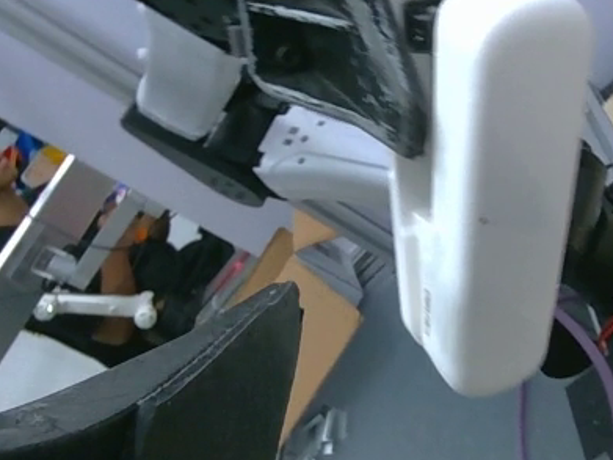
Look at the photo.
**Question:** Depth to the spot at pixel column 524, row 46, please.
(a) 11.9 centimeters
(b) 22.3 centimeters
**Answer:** a

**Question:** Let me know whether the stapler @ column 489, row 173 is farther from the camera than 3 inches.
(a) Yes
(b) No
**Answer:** a

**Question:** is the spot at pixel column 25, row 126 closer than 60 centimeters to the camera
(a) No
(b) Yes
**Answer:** a

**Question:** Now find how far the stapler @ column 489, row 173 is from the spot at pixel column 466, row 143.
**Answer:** 0.8 centimeters

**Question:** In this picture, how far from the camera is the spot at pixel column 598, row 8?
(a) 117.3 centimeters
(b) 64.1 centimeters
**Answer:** b

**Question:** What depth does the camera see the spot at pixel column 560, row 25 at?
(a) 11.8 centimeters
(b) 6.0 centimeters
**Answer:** a

